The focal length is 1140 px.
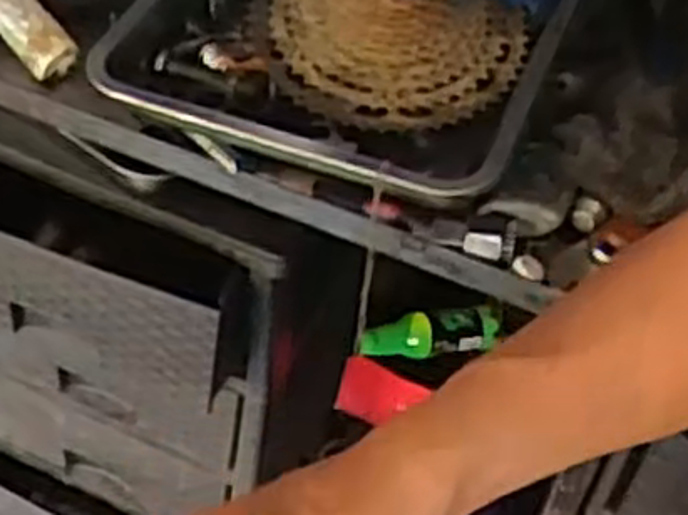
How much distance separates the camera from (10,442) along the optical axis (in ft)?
4.179

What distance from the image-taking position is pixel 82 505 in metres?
1.334

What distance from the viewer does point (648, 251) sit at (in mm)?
465

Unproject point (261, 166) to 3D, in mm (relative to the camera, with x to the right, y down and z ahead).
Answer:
(-58, -64, 800)

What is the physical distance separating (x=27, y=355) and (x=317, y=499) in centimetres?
80.4

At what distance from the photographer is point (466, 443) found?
41.1cm

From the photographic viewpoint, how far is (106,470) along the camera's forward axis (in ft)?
4.058

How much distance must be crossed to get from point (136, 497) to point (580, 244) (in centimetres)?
66.2

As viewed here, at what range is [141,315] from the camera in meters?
0.923

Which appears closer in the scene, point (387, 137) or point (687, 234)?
point (687, 234)

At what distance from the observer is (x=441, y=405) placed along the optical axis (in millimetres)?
418

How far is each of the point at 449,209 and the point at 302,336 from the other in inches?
16.03

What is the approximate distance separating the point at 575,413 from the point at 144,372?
1.927 ft

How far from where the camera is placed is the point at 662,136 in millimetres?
749

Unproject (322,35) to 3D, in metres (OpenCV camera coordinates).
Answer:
(-0.015, -0.152, 0.777)

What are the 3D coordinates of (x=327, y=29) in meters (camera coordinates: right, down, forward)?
(-0.012, -0.156, 0.777)

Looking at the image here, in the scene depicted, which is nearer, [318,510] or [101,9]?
[318,510]

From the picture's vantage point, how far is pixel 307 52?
2.559 feet

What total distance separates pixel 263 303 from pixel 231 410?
0.162 m

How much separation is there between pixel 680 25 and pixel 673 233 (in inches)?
19.95

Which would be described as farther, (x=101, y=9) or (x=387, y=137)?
(x=101, y=9)

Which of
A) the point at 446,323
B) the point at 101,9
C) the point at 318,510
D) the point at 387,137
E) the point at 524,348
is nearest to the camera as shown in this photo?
the point at 318,510

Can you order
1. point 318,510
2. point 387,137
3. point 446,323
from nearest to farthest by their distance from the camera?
point 318,510 < point 387,137 < point 446,323
